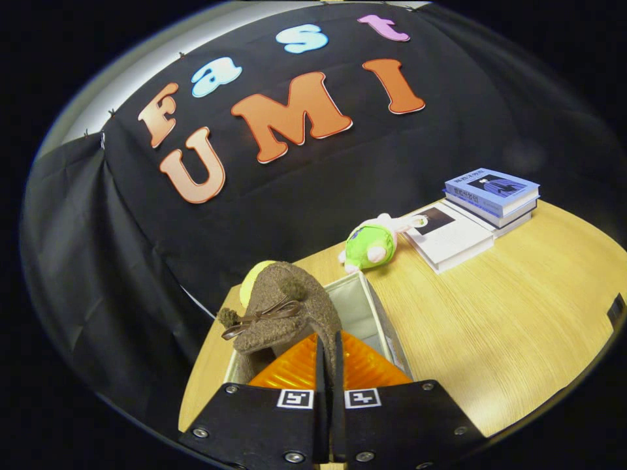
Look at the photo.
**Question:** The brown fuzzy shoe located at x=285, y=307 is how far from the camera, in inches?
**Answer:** About 5.9 in.

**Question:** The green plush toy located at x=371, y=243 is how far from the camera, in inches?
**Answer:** About 18.1 in.

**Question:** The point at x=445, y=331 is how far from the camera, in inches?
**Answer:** About 10.3 in.

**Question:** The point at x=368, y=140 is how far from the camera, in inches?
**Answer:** About 26.0 in.

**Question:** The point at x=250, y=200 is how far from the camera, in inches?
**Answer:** About 30.4 in.

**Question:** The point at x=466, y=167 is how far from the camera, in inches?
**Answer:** About 26.2 in.

